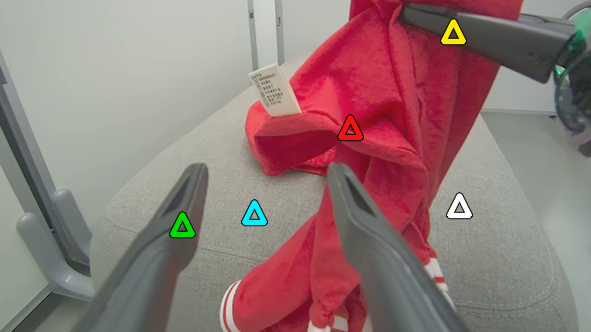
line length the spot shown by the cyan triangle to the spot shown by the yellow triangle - 0.259 meters
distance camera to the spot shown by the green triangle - 0.081 meters
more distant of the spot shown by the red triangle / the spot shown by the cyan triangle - The spot shown by the cyan triangle
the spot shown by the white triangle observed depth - 0.344 meters
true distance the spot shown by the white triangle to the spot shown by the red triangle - 0.224 meters
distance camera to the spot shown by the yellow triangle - 0.163 meters
